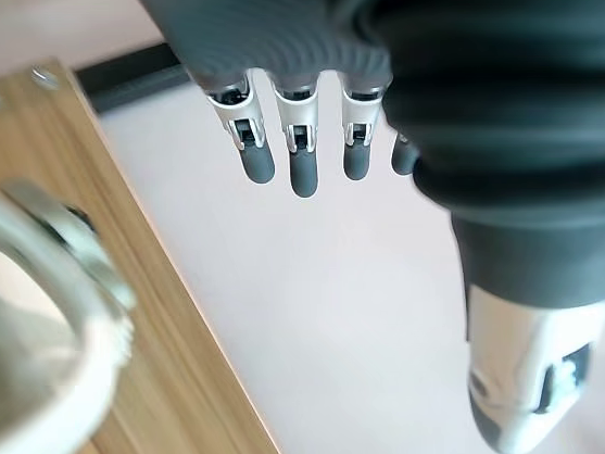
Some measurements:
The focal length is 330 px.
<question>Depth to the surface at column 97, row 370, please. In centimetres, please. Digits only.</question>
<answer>10.5</answer>
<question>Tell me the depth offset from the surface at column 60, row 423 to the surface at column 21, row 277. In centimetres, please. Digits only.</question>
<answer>3.5</answer>
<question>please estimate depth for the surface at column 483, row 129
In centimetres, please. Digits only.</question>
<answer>4.4</answer>
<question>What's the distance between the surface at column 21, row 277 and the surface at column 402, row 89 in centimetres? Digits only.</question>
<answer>16.1</answer>
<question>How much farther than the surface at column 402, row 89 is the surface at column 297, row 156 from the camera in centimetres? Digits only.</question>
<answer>9.4</answer>
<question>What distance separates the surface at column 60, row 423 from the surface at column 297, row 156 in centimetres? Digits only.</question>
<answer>12.4</answer>
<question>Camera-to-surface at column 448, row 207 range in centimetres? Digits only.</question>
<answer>5.4</answer>
